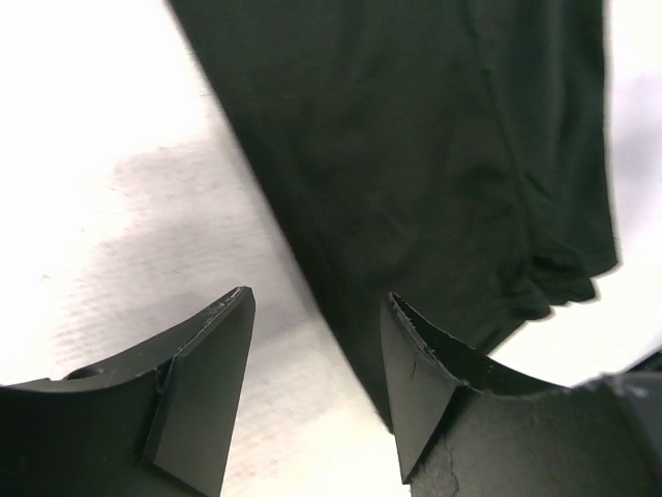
How far from the camera would you say the black cloth at (414, 155) is? Tell me briefly. Not visible? Then just say "can't see it".

Roughly 19.6 cm from the viewpoint.

What is the depth value of the spot at (555, 256)? Tell me briefly.

Depth: 24.8 cm.

What's the depth of the spot at (26, 168) in this frame? Tell me briefly.

About 13.0 cm from the camera.

